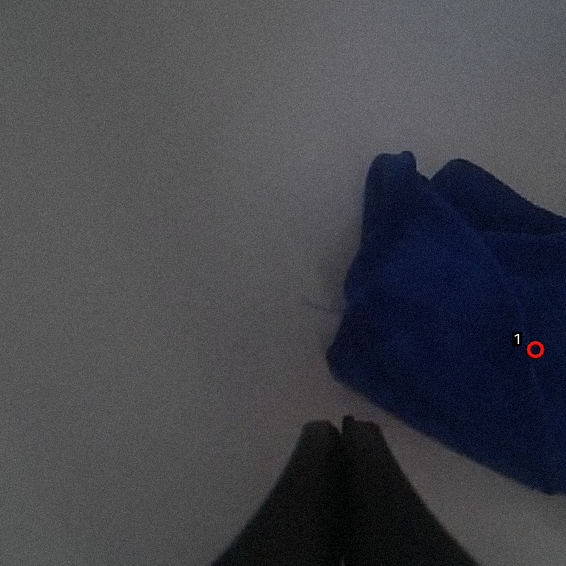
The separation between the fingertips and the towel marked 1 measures 9.2in.
